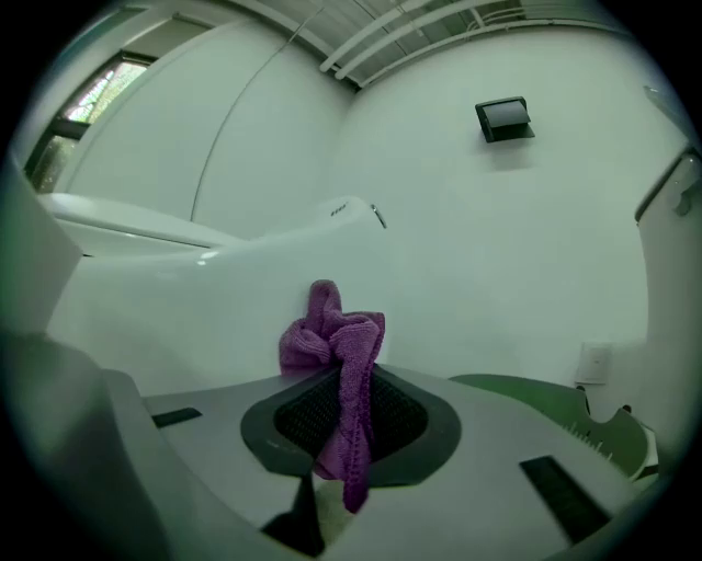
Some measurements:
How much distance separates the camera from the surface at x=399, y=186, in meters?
0.582m
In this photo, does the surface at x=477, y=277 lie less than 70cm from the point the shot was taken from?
yes
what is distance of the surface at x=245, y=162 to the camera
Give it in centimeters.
71.6cm
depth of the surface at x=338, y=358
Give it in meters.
0.098m
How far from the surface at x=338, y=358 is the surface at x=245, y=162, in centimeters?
111.5cm
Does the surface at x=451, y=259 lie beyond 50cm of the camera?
no
